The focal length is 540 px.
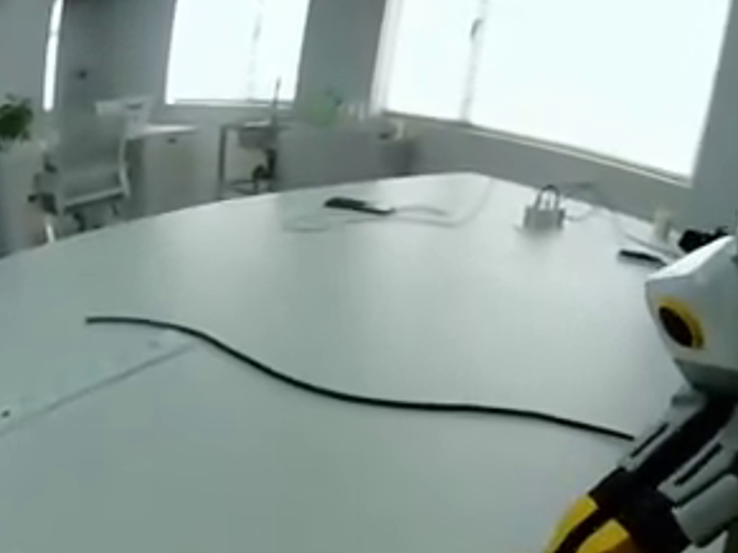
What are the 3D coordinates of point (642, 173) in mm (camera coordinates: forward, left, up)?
(2265, -1240, 535)

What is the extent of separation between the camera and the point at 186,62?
14.626 feet

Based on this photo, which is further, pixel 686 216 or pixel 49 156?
pixel 49 156

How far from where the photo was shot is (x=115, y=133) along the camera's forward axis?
10.582 feet

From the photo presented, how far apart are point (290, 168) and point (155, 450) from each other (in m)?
1.31

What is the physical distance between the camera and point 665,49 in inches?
82.63

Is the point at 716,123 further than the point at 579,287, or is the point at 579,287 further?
the point at 716,123

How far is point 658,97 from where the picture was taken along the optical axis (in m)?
2.17

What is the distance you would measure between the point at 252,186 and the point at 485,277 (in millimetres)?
2800

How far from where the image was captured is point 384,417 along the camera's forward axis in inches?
19.50

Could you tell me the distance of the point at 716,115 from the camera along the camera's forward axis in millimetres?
1953

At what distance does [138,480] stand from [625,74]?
2596 millimetres

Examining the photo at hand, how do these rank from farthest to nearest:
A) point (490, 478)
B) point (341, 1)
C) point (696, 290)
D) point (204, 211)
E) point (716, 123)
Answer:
point (341, 1) → point (716, 123) → point (204, 211) → point (490, 478) → point (696, 290)

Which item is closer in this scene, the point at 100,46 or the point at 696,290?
the point at 696,290

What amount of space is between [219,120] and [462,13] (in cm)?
222.3

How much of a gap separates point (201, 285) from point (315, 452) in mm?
435

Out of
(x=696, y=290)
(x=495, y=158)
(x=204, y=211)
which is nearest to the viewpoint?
(x=696, y=290)

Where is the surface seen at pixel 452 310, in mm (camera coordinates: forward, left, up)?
(760, -119, -48)

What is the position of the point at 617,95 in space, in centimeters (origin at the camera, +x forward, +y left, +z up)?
(230.8, -113.0, 93.3)

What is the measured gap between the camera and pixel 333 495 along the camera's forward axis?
15.30 inches

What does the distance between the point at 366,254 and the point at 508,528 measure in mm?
664

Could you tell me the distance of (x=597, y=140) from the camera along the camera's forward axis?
7.943 feet

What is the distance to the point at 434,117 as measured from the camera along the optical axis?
3.00 metres
